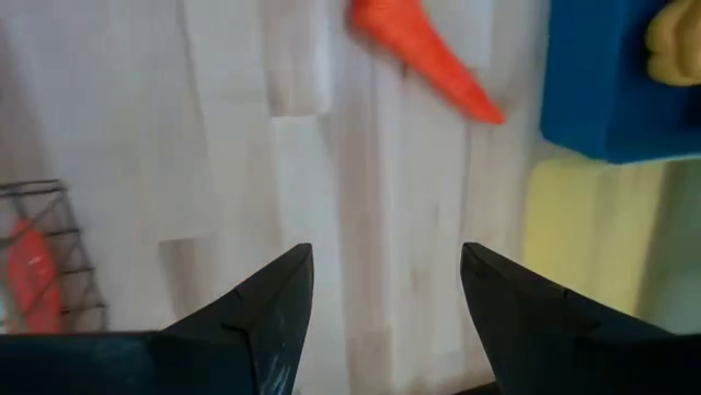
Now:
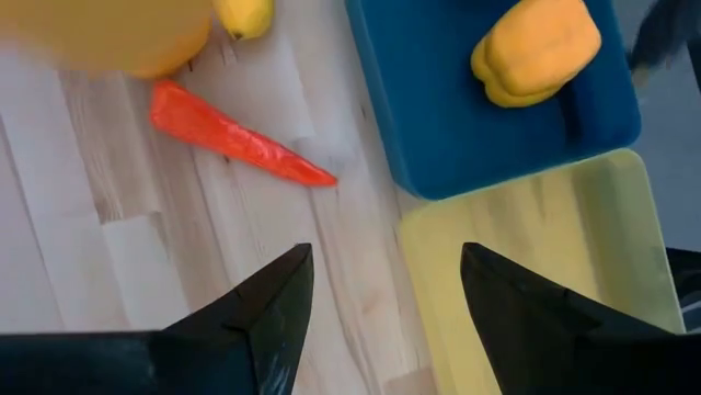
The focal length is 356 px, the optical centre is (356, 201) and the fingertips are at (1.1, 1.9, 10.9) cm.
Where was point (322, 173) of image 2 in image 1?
[494, 112]
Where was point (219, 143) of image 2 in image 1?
[423, 58]
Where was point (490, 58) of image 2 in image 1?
[686, 33]
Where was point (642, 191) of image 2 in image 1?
out of view
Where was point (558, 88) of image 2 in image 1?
out of view
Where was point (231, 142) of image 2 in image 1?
[434, 61]
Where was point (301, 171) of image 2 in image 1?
[481, 106]
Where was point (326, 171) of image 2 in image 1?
[498, 110]
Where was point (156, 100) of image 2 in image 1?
out of view
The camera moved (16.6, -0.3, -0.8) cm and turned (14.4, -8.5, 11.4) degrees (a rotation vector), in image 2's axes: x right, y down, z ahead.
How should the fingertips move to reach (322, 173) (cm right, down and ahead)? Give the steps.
Match in image 1: (494, 112)
Lens distortion: small
Corrected for the turn = (494, 112) rotated by (-14.4, 8.5, -11.4) degrees = (539, 169)
Disparity in x = 539 - 322 = 217 px
Pixels from centre = 539 - 356 = 183 px
Depth = (focal length * move right - pixels from centre * move ahead) / disparity = (356 * 16.6 - 183 * (-0.8)) / 217 = (5909.6 - (-146.4)) / 217 = 6056 / 217 = 27.9 cm
Right of the camera = (x - centre x) * depth / focal length = (322 - 356) * 27.9 / 356 = -2.7 cm
Down from the camera = (y - centre y) * depth / focal length = (173 - 201) * 27.9 / 356 = -2.2 cm
Offset = (right, down, depth) - fingertips = (-2.7, -2.2, 27.9) - (1.1, 1.9, 10.9) = (-3.8, -4.1, 17.0) cm
If I closed now, would that point be between the fingertips? no
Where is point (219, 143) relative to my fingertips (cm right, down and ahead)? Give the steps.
Match in image 1: (423, 58)
Lens distortion: small
Corrected for the turn = (423, 58) rotated by (-14.4, 8.5, -11.4) degrees = (452, 136)
Disparity in x = 452 - 219 = 233 px
Pixels from centre = 452 - 356 = 96 px
Depth = (focal length * move right - pixels from centre * move ahead) / disparity = (356 * 16.6 - 96 * (-0.8)) / 233 = (5909.6 - (-76.8)) / 233 = 5986.4 / 233 = 25.7 cm
Right of the camera = (x - centre x) * depth / focal length = (219 - 356) * 25.7 / 356 = -9.9 cm
Down from the camera = (y - centre y) * depth / focal length = (143 - 201) * 25.7 / 356 = -4.2 cm
Offset = (right, down, depth) - fingertips = (-9.9, -4.2, 25.7) - (1.1, 1.9, 10.9) = (-11.0, -6.1, 14.8) cm
If I closed now, would that point be between the fingertips? no
